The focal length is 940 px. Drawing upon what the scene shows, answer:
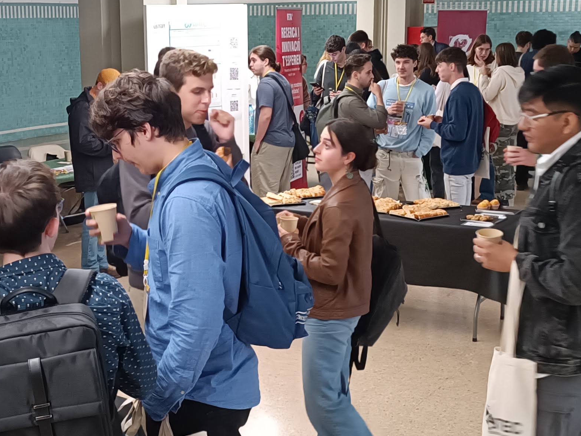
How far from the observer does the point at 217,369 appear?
276 centimetres

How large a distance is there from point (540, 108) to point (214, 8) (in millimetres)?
6272

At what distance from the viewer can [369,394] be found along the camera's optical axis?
209 inches

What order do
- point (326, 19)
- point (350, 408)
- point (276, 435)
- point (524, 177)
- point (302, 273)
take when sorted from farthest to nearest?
point (326, 19) > point (524, 177) > point (276, 435) > point (350, 408) > point (302, 273)

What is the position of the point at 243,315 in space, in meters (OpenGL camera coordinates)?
(-0.14, -0.29, -2.77)

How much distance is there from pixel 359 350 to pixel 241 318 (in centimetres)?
146

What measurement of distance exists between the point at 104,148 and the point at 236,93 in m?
2.68

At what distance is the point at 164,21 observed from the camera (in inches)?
325

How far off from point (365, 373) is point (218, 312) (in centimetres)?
326

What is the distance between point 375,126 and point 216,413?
4.51 metres

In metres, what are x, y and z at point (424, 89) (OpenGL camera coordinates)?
(1.13, 1.08, -8.06)

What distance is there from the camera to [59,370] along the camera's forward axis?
2.10 meters

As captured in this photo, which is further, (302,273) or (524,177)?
(524,177)

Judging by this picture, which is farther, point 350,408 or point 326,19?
point 326,19

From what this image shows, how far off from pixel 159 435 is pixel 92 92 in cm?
452

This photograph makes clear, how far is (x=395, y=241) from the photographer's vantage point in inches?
248

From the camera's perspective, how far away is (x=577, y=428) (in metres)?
2.95

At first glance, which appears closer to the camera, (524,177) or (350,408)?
(350,408)

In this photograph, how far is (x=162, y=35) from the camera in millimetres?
8256

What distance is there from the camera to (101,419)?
2157 mm

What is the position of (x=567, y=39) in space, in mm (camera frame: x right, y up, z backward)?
(4758, 3089, -16636)

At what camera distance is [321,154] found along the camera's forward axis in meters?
3.88

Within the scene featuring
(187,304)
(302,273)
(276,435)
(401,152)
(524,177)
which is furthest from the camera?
(524,177)
